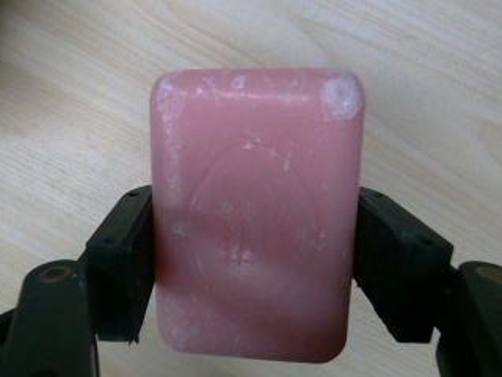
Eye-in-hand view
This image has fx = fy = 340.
In the real world, how wide is the pink soap bar (centimetres)? Number only. 4.7
Check the length of the pink soap bar. Measure in centimetres. Number only. 6.8
